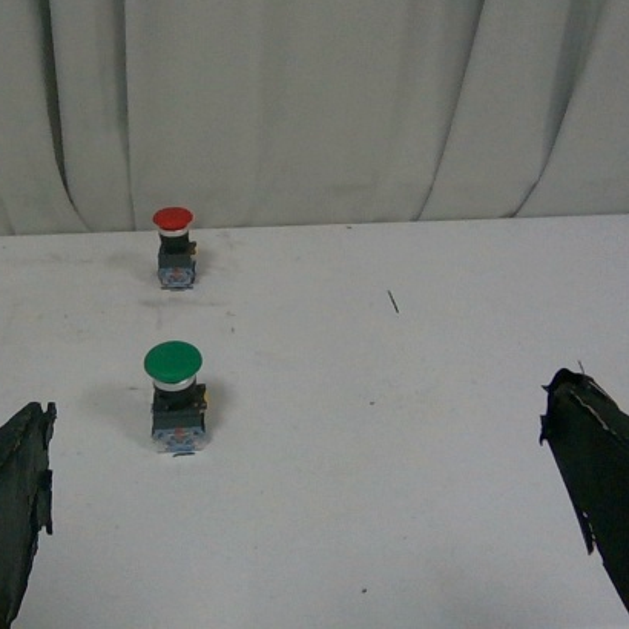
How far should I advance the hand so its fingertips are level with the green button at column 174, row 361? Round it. Along the gripper's pointing direction, the green button at column 174, row 361 lies ahead of the fingertips by 24 centimetres.
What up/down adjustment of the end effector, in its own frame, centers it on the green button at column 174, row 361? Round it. For the arm to point straight at the green button at column 174, row 361, its up/down shift in the end effector's frame is 18 centimetres down.
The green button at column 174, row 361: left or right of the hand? In this image, the green button at column 174, row 361 sits on the gripper's left.
